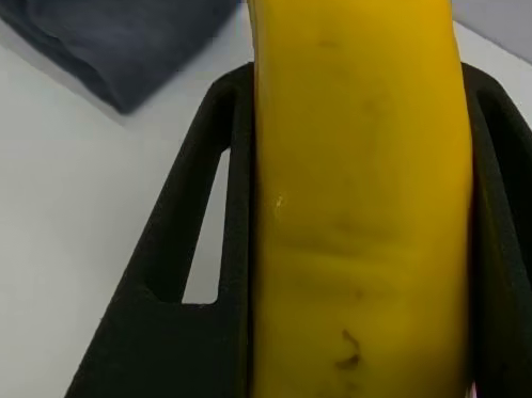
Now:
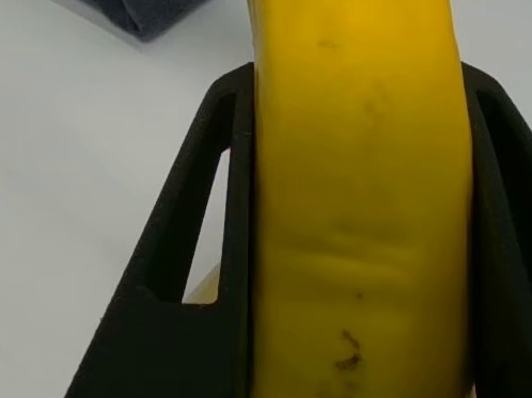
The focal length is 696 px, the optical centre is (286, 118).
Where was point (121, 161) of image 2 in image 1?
[106, 244]
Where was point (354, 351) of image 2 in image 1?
moved
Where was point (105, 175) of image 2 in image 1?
[92, 258]
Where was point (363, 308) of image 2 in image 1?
moved
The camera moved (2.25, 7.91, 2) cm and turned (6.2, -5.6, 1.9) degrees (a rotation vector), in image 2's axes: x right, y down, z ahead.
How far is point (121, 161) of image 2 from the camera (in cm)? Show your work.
Match in image 1: (106, 244)
Lens distortion: small
With the camera's turn undone = (106, 244) rotated by (-6.2, 5.6, -1.9) degrees = (179, 325)
Disparity in y = 325 - 161 = 164 px
Pixels from centre = 325 - 118 = 207 px
Depth = (focal length · move down - pixels from centre · move ahead) / disparity = (696 · 7.91 - 207 · 2) / 164 = (5505.36 - 414) / 164 = 5091.36 / 164 = 31.0 cm
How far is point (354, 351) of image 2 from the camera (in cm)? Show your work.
Match in image 1: it moved, so can't triangulate
Depth by eye ≈ 8.3 cm
